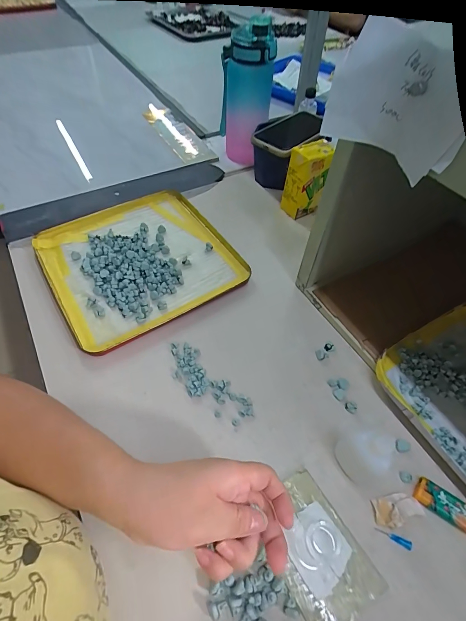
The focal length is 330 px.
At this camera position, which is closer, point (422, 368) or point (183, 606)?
point (183, 606)

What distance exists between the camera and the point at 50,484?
23.8 cm

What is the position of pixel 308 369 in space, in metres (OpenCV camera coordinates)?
(0.089, 0.070, 0.381)

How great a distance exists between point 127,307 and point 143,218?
0.184 metres

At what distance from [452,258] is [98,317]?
1.689ft

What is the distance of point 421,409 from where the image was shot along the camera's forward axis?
33.8 centimetres

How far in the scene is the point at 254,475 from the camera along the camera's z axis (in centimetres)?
24.5

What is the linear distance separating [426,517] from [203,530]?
0.213m

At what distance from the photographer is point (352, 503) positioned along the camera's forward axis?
0.303 m

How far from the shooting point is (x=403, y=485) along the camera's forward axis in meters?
0.311

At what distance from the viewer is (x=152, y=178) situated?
2.007ft

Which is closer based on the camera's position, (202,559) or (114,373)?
(202,559)

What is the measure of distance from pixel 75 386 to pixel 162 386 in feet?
0.312

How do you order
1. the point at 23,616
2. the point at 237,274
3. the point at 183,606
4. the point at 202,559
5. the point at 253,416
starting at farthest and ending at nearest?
the point at 237,274 → the point at 253,416 → the point at 183,606 → the point at 202,559 → the point at 23,616

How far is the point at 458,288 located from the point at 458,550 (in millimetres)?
332

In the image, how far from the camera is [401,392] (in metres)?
0.350

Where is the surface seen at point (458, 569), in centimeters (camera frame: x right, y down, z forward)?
(19.1, 21.9, 27.6)

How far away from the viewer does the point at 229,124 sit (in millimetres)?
627

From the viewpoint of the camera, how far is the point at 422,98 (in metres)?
0.220

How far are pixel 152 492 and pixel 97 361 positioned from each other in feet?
0.642

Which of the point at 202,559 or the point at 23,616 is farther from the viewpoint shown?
the point at 202,559

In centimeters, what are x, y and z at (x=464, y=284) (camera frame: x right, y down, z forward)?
(33.7, -3.8, 47.5)

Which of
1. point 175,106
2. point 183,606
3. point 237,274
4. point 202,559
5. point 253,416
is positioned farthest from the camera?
point 175,106
